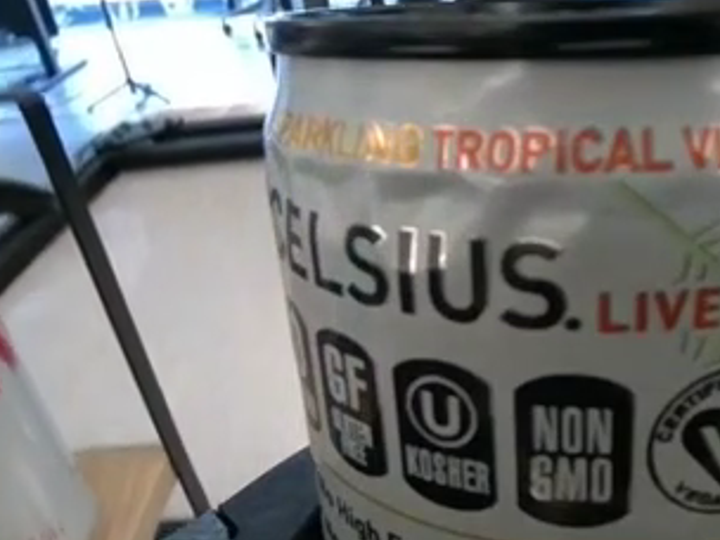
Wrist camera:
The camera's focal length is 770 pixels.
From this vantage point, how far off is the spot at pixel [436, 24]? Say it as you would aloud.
Five centimetres
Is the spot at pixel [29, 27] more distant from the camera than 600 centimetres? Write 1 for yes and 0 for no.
0
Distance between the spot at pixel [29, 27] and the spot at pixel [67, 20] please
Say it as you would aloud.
Eighteen centimetres
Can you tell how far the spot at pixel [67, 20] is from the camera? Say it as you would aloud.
Four hundred thirty centimetres
